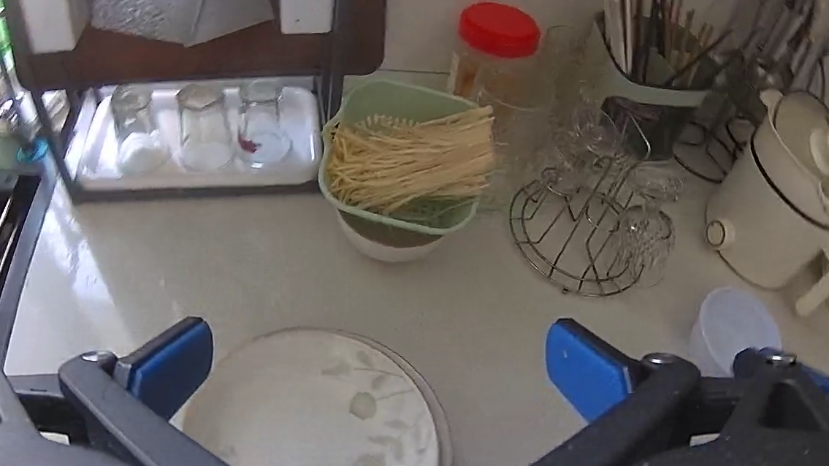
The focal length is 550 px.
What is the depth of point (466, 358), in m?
0.48
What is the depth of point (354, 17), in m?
0.53
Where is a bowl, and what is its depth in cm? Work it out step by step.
Location: (387, 244)
Endpoints: (341, 231), (429, 253)
Size in pixels = √((429 - 341)² + (253 - 231)²) = 91 px
Real size ≈ 8.0 cm
Distance from the camera = focal length · real size / size in pixels = 550 · 8.0 / 91 = 48.4 cm
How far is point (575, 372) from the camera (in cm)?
12.1
